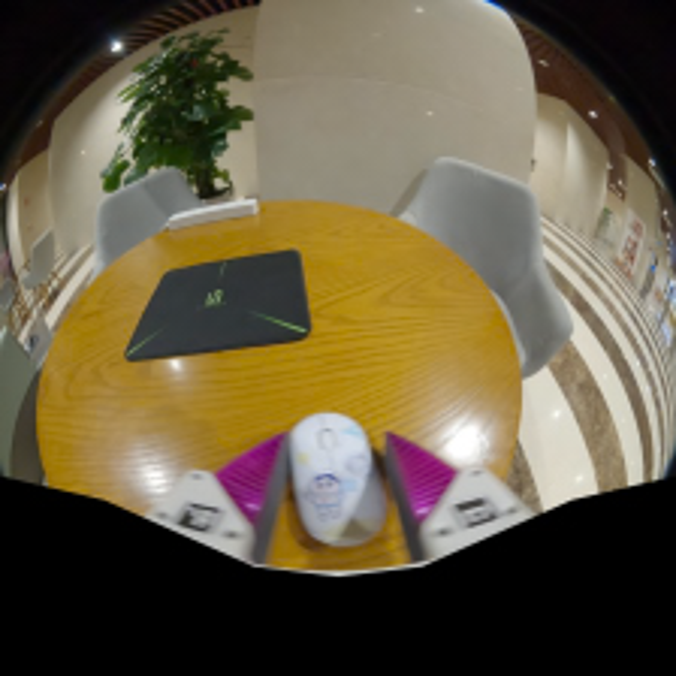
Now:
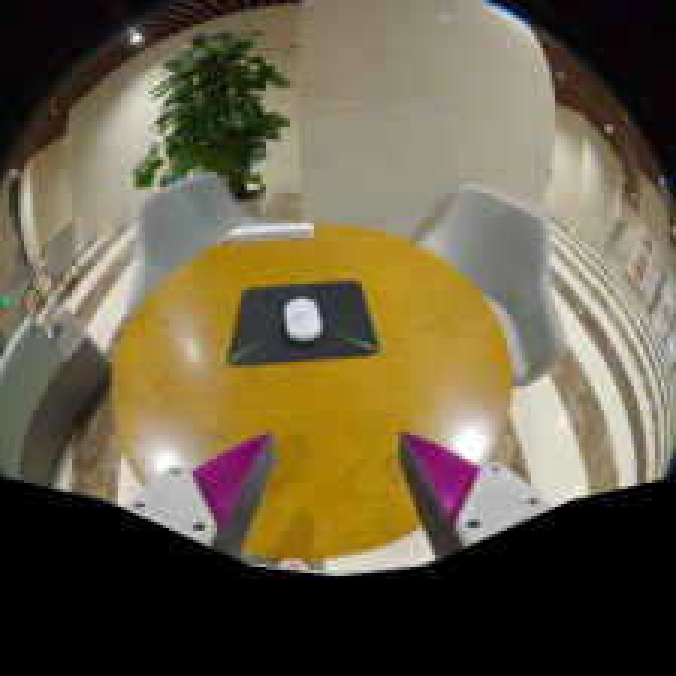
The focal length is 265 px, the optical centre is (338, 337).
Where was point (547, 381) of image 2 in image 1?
[546, 372]
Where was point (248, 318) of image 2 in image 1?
[158, 303]
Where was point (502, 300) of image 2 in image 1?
[490, 283]
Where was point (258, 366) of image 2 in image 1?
[152, 361]
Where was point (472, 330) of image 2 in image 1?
[454, 301]
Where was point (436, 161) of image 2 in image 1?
[406, 136]
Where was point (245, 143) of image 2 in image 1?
[207, 135]
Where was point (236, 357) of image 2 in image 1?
[134, 350]
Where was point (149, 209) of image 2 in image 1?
[109, 210]
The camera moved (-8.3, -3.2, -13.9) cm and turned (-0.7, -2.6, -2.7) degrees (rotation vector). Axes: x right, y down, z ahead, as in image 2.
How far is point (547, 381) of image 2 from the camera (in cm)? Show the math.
In image 1: (546, 372)
Lens distortion: too large to triangulate
Depth by eye ≈ 133.5 cm
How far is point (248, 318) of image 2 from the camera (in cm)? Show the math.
In image 1: (158, 303)
Lens distortion: too large to triangulate
Depth by eye ≈ 47.7 cm
